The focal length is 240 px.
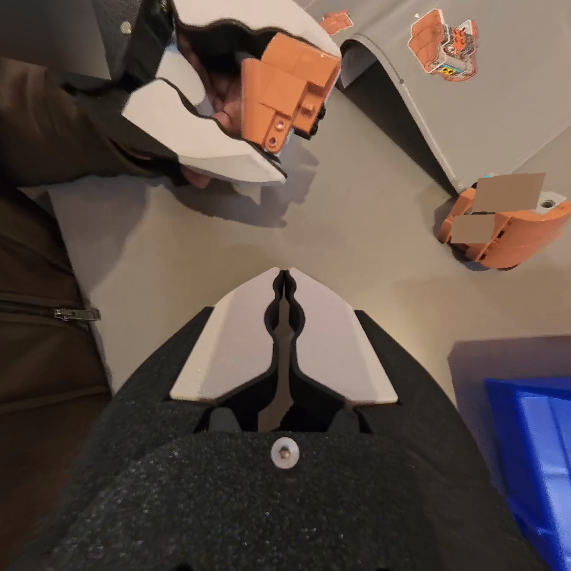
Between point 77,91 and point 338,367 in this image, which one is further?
point 77,91

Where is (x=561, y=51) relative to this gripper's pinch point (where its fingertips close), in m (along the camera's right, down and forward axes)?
(0.203, -0.164, 0.031)

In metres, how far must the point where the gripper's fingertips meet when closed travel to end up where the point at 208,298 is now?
0.099

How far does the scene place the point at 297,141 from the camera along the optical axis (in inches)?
8.79

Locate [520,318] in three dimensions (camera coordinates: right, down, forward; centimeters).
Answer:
(16.3, 2.3, 16.6)

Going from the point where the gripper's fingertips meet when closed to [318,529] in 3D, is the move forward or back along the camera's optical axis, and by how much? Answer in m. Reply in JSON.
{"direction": "back", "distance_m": 0.104}

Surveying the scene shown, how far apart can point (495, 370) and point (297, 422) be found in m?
0.143

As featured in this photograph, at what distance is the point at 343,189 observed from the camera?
0.207m

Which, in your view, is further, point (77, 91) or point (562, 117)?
point (562, 117)

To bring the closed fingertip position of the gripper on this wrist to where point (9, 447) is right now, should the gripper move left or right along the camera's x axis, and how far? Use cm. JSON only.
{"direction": "left", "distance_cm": 16.4}

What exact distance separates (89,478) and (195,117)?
14.2 cm

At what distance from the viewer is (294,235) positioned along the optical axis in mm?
208

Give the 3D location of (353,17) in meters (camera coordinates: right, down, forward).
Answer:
(0.062, -0.243, 0.217)

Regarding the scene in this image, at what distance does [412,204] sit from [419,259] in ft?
0.150

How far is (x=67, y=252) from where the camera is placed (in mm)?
257

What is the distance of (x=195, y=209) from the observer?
23.2cm

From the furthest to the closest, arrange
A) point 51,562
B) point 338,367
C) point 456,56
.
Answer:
point 456,56 → point 338,367 → point 51,562

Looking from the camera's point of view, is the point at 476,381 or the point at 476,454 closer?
the point at 476,454

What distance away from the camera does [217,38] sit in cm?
12.4

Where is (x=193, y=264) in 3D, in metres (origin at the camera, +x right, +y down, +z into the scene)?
(-0.086, -0.019, 0.222)

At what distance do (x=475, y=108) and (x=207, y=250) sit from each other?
238mm

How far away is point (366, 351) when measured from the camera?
0.079 m

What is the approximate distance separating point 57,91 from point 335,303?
291mm

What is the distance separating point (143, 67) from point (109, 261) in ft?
0.574

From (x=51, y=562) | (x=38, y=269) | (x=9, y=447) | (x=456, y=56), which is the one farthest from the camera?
(x=38, y=269)

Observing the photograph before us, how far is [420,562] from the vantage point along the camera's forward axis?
0.124 feet

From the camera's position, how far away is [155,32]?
0.420 feet
